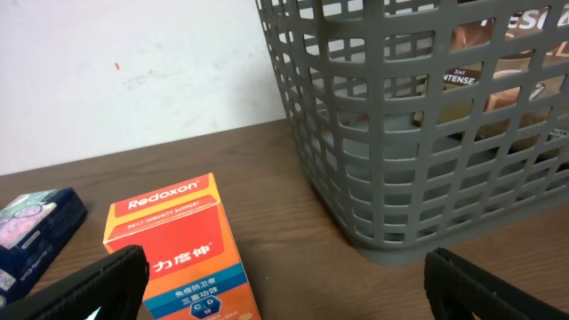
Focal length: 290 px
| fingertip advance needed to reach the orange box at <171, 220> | 6 centimetres |
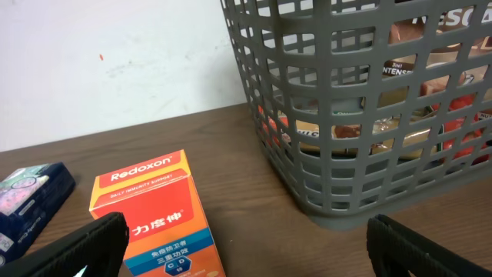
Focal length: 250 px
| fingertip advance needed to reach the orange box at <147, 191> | 6 centimetres |
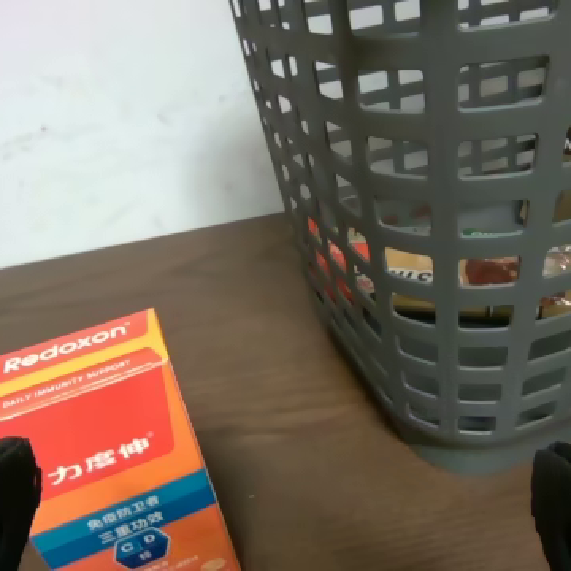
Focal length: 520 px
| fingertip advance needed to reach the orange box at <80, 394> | 6 centimetres |
